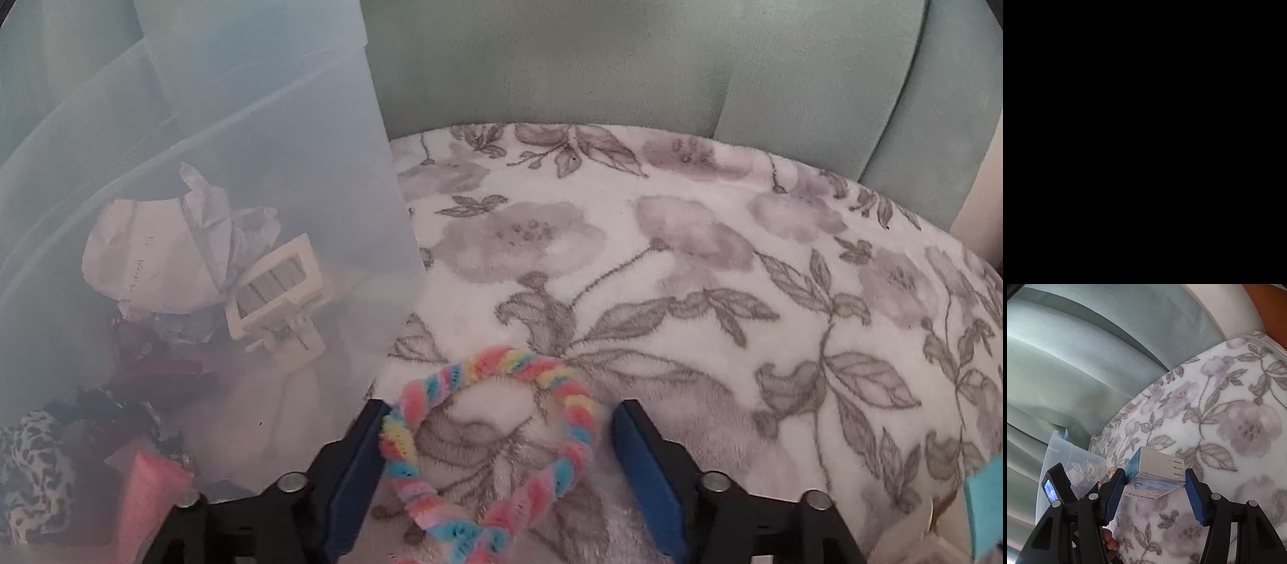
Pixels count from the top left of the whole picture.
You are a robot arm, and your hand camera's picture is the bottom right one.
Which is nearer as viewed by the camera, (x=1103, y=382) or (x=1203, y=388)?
(x=1203, y=388)

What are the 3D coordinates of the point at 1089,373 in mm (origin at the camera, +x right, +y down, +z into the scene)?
(-116, -103, 236)

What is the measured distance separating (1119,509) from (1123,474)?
153 millimetres

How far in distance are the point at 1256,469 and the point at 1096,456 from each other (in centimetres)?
34.2

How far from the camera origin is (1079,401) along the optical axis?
311 millimetres

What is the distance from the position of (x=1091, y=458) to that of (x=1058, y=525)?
0.290 metres

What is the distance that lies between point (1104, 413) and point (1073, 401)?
103 mm

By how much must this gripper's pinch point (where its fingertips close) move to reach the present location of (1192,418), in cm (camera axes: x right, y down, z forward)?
(5.4, -5.5, 4.6)

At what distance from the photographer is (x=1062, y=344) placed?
16.4 centimetres

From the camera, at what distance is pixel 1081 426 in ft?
1.341

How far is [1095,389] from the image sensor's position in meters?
0.291

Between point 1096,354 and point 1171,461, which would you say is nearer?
point 1171,461

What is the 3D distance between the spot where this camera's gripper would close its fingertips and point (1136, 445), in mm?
131

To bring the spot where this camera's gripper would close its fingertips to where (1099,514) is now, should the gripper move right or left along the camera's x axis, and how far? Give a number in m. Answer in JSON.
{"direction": "left", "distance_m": 0.035}

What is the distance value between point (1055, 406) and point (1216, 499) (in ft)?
1.274

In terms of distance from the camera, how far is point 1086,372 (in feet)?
0.769

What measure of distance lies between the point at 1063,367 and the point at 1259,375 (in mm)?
331

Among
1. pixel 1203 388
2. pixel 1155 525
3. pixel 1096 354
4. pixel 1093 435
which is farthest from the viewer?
pixel 1093 435

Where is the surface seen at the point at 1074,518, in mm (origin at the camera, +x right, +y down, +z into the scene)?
(-46, 57, 58)

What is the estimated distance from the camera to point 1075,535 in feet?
0.342

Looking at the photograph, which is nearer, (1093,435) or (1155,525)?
(1155,525)

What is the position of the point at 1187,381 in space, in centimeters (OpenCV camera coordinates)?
(6.8, -7.2, 21.1)

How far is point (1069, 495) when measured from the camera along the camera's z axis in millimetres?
141

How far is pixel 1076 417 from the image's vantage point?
35.9 cm

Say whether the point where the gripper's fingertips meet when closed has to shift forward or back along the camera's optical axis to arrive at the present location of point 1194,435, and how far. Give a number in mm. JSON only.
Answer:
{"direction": "forward", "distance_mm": 33}

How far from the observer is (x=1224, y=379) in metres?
0.151

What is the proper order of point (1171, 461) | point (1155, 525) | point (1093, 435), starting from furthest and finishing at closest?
point (1093, 435) → point (1155, 525) → point (1171, 461)
